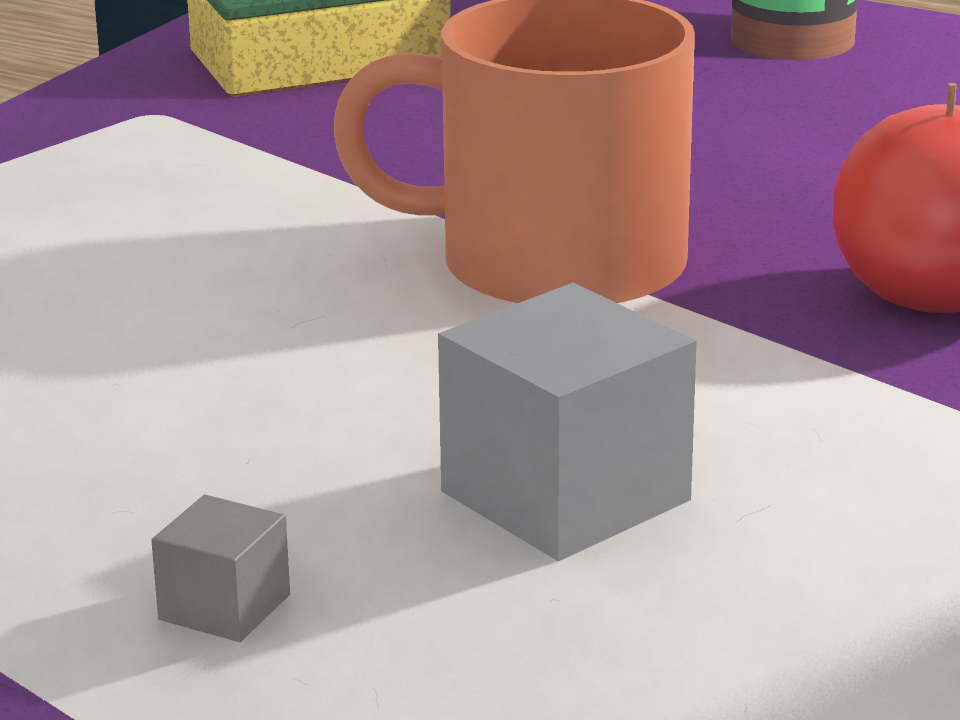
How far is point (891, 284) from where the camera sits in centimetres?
73.9

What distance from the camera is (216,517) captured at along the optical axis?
600 millimetres

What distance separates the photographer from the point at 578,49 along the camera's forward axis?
2.650 feet

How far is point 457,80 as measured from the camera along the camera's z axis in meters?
0.752

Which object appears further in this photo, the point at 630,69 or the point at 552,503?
the point at 630,69

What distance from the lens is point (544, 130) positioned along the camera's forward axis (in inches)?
29.06

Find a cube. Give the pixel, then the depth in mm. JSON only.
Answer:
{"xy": [221, 567], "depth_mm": 585}

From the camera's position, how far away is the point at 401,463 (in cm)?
67.4

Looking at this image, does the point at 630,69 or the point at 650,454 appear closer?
the point at 650,454

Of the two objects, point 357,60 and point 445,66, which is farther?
point 357,60

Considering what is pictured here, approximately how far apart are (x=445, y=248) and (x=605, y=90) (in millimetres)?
102

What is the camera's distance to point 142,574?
623mm

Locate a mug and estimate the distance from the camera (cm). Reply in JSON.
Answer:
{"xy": [549, 145], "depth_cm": 74.0}

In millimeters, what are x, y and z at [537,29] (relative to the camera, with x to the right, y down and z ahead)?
(20, -113, 804)

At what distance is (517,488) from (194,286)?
0.194 m

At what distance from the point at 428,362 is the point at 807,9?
312mm

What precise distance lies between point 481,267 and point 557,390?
6.68 inches

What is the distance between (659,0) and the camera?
1.045 meters

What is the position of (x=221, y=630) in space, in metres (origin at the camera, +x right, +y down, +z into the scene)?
(-0.065, 0.068, 0.594)
